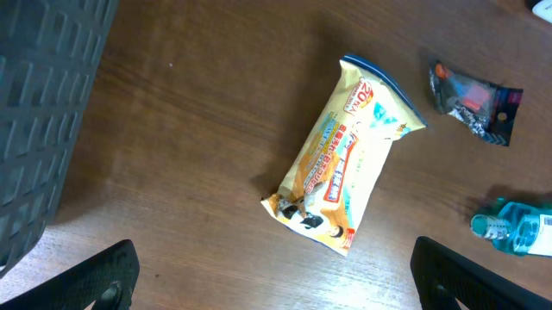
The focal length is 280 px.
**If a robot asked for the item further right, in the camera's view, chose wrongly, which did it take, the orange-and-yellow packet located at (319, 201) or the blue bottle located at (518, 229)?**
the orange-and-yellow packet

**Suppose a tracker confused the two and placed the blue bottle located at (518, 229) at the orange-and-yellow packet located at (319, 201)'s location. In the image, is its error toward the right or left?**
left

